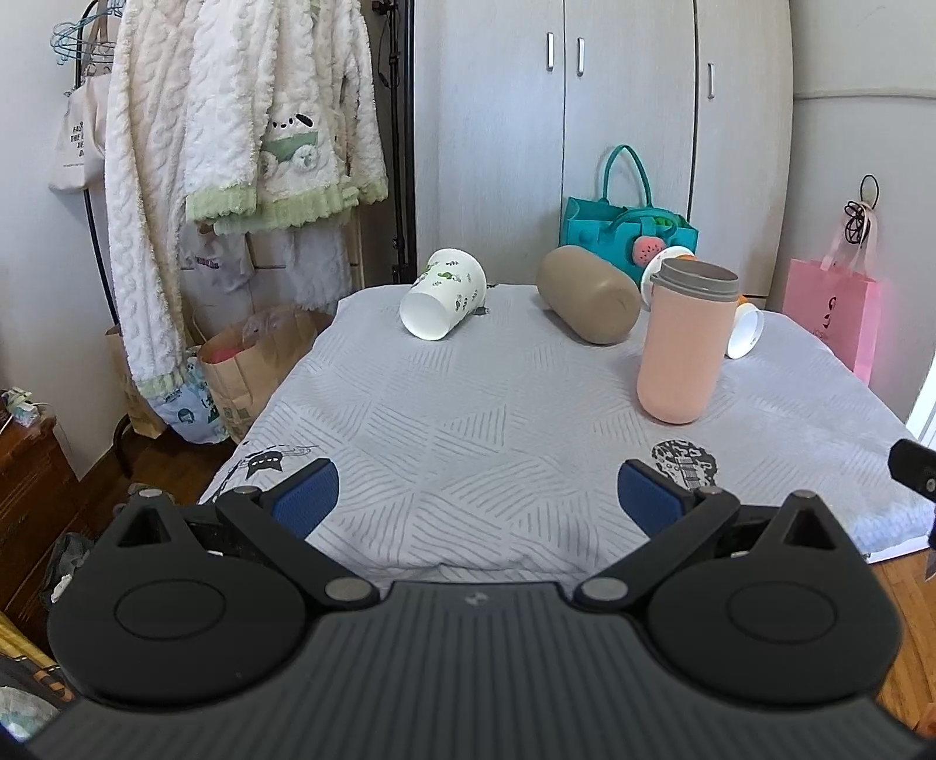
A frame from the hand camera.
Input: If an editor dragged the two together until they overlapped, respecting occlusion by depth, which of the white leaf-print cup at 450,289 or the pink tumbler at 690,325 would stay fully visible?
Output: The pink tumbler
Input: Someone behind the camera is looking at the white leaf-print cup at 450,289. Which way should they turn their head to see the pink tumbler at 690,325, left or right?
Output: Right
Input: Relative to the pink tumbler at 690,325, does the white leaf-print cup at 450,289 belong to the background or the foreground of the shot?
Output: The background
Input: Split the photo with one vertical cut so the white leaf-print cup at 450,289 and the pink tumbler at 690,325 land in different parts: is the pink tumbler at 690,325 in the right or left part?
Output: Right
Input: Where should a text box go to avoid covering the paper bag at 241,373, left or right?
Output: Right
